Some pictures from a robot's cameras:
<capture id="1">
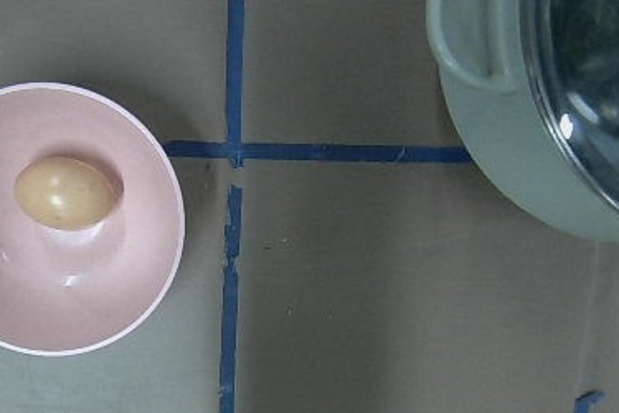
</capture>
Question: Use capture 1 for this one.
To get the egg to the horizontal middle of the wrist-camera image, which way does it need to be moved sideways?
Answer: right

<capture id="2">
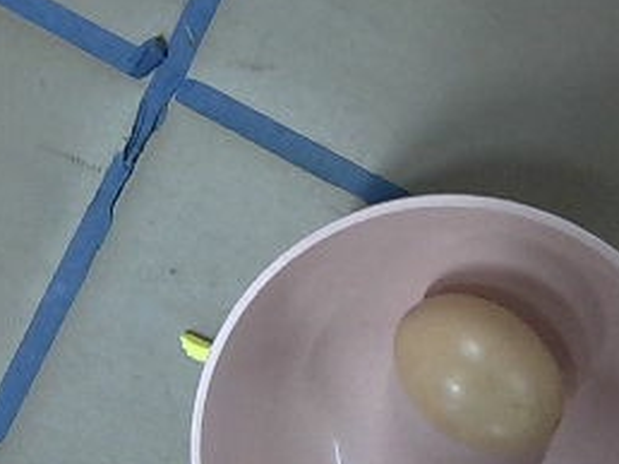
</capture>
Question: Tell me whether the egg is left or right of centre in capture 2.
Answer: right

